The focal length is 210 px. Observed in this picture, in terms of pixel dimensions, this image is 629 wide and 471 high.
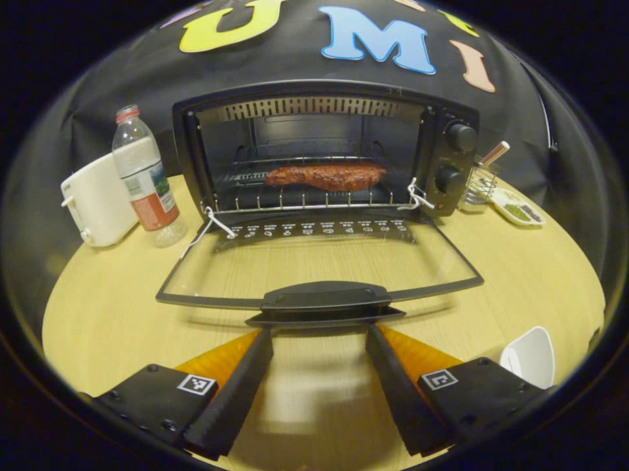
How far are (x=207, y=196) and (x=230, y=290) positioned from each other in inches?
5.48

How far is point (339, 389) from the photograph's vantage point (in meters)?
0.116

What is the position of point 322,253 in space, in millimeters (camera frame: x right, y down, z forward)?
(10, 24, 244)

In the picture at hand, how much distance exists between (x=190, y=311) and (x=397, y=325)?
20.5 centimetres

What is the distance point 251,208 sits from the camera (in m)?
0.254

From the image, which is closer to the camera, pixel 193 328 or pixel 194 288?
pixel 193 328

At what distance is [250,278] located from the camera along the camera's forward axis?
21.5 centimetres

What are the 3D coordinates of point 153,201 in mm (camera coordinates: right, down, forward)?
(-218, -53, 220)

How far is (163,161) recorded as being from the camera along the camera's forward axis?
486 millimetres

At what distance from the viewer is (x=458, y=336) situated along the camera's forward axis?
141mm

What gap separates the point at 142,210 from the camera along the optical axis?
0.706 ft

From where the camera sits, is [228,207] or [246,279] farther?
[228,207]

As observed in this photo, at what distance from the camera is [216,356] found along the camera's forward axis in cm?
9.3

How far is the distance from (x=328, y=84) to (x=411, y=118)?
4.82 inches

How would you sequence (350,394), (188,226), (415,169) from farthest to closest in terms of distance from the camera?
(188,226) → (415,169) → (350,394)

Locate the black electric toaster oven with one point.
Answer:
[325,154]

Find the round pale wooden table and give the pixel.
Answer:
(109, 307)

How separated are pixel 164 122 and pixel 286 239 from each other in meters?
0.563

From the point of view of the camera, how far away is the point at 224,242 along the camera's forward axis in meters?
0.265
